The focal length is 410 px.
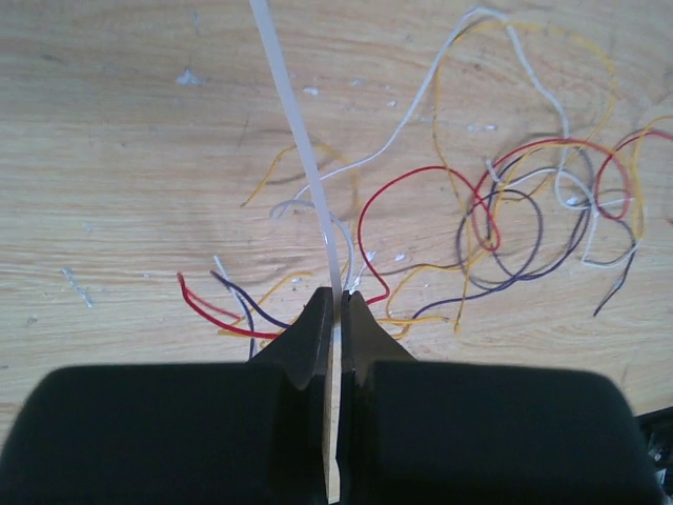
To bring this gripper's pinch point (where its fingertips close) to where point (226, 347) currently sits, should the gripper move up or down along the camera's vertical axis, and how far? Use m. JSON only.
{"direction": "down", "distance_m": 0.042}

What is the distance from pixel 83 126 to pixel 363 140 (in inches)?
5.96

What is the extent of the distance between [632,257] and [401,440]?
0.441 meters

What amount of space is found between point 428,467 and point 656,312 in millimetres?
508

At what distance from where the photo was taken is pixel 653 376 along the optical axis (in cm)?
45.1

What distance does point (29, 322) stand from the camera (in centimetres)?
21.7

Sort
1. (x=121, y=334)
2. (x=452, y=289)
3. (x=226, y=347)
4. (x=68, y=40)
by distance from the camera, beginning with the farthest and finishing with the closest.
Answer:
(x=452, y=289), (x=226, y=347), (x=121, y=334), (x=68, y=40)

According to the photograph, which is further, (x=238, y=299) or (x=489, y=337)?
(x=489, y=337)

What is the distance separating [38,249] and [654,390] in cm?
59.2

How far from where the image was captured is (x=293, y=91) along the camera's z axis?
0.762 feet

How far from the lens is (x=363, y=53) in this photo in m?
0.240

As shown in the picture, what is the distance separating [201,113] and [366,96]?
9.7cm

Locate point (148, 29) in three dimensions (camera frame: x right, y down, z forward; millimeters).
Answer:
(-92, -110, 200)

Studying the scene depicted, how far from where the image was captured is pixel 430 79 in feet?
0.851

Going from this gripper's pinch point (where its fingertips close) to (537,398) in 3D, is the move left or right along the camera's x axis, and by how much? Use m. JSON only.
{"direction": "right", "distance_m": 0.022}

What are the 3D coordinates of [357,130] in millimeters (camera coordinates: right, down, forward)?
(12, -75, 252)

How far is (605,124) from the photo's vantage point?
0.322 m

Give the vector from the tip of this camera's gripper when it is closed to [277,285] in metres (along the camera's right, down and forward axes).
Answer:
(-0.032, 0.002, 0.112)

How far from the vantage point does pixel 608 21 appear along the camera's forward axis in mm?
295

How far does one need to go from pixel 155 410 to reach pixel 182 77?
0.710 ft

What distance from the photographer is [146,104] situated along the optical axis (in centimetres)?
20.9

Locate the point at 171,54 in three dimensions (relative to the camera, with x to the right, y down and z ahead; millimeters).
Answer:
(-83, -101, 206)

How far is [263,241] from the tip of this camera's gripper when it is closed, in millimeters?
111

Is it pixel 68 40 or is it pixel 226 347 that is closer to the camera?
pixel 68 40

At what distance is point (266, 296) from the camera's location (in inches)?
10.29

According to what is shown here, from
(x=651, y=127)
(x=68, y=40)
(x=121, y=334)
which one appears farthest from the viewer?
(x=651, y=127)

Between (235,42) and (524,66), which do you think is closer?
(235,42)
